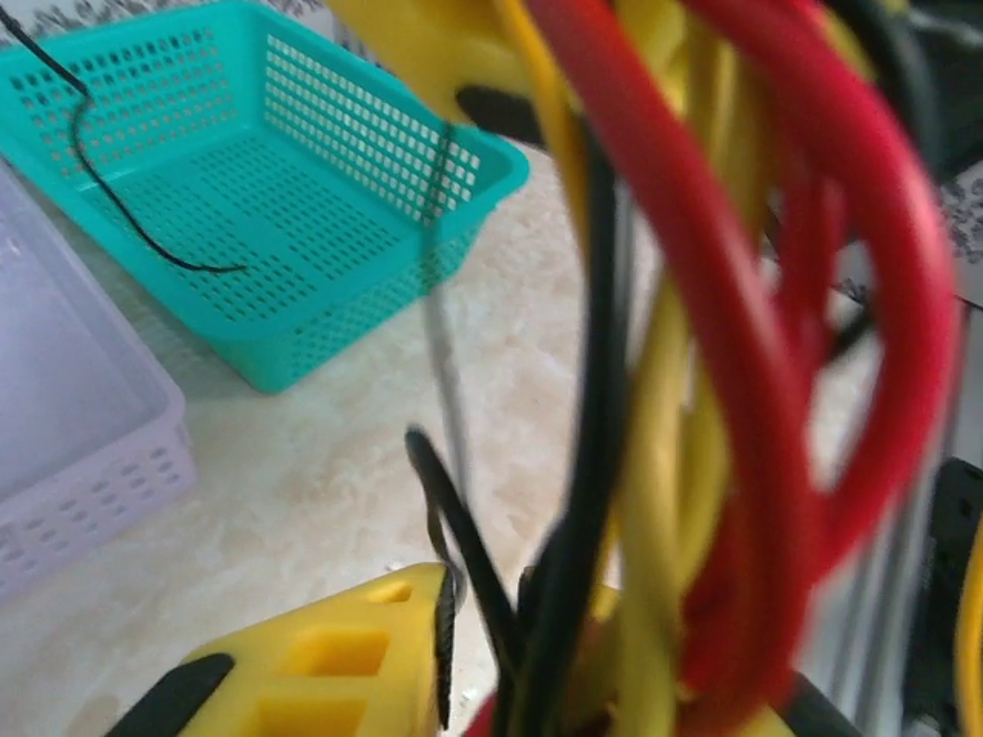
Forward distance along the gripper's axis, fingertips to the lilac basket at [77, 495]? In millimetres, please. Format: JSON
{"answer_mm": 156}
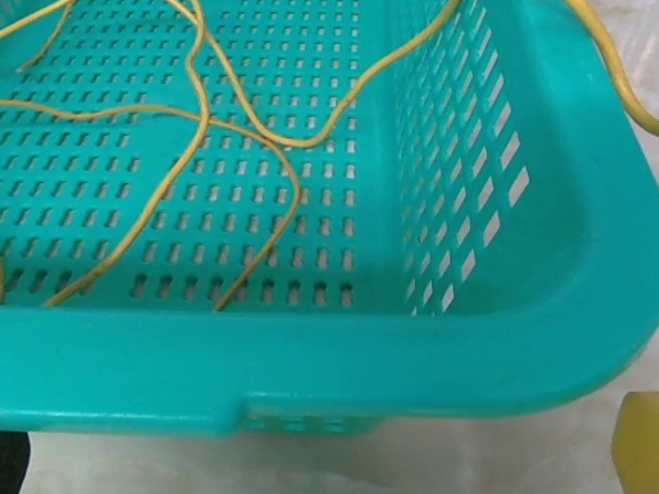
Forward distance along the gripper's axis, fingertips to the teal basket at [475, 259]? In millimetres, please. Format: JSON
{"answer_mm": 49}
